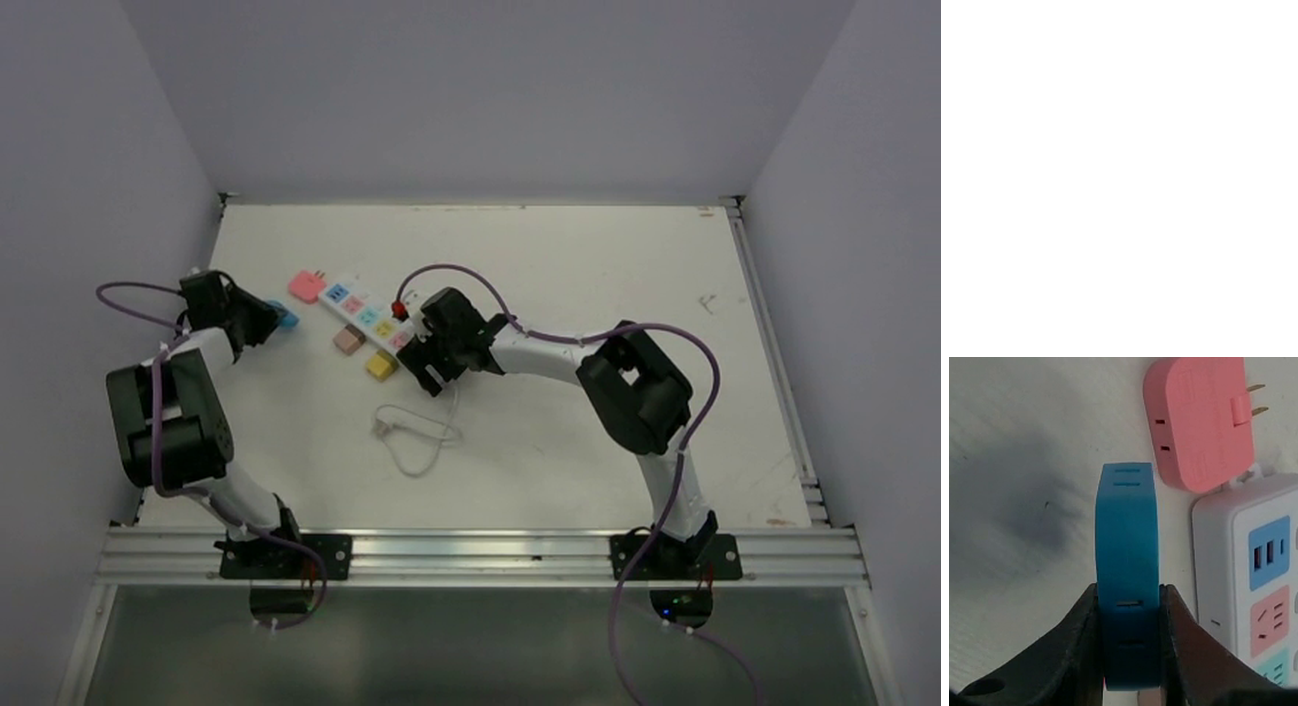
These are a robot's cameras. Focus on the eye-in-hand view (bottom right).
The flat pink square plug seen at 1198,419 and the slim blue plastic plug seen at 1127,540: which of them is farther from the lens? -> flat pink square plug
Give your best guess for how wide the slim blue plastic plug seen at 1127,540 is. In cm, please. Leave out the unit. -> 1.6
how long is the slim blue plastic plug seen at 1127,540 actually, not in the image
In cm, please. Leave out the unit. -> 6.5
